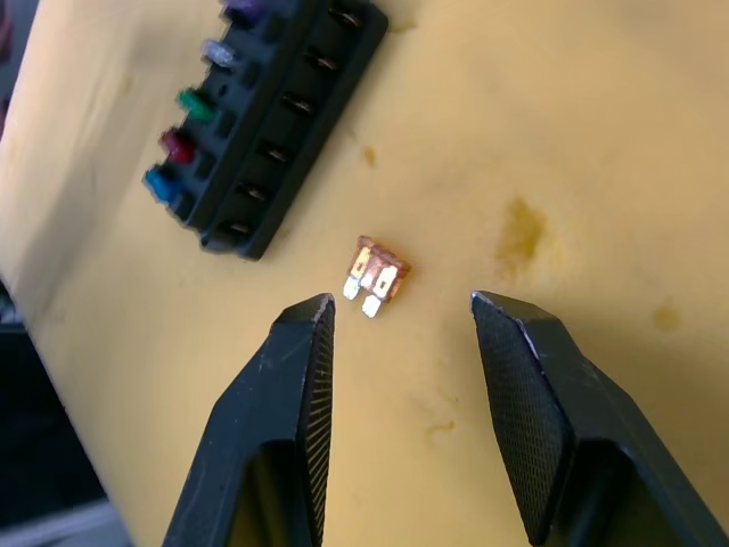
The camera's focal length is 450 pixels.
Quick one: depth of the single orange fuse at (x=376, y=272)? Tell me briefly. Its depth is about 12.6 cm.
Is pixel (x=363, y=268) at a shallower depth than pixel (x=56, y=160)? Write 1 for yes and 0 for no. 1
Quick one: pixel (x=107, y=201) nearer the lens than pixel (x=376, y=215)? Write 1 for yes and 0 for no. 0
